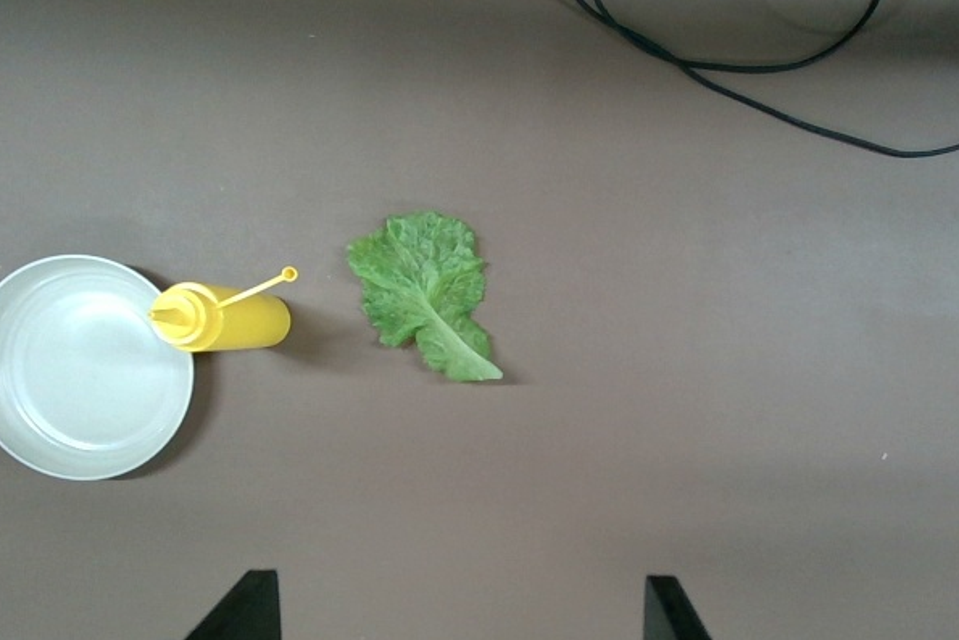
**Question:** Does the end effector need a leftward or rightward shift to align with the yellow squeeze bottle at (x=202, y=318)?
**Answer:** Left

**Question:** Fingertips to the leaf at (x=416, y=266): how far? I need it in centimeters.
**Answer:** 41 centimeters

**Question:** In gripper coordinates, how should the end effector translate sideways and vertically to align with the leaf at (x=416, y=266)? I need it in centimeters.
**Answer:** 7 centimeters left and 10 centimeters up

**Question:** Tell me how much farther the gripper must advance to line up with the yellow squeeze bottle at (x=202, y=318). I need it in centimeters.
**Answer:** 26 centimeters

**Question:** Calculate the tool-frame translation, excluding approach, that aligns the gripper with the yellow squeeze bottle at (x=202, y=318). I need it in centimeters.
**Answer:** 19 centimeters left and 6 centimeters up

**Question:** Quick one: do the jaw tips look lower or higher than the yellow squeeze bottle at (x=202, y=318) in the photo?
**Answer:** Lower

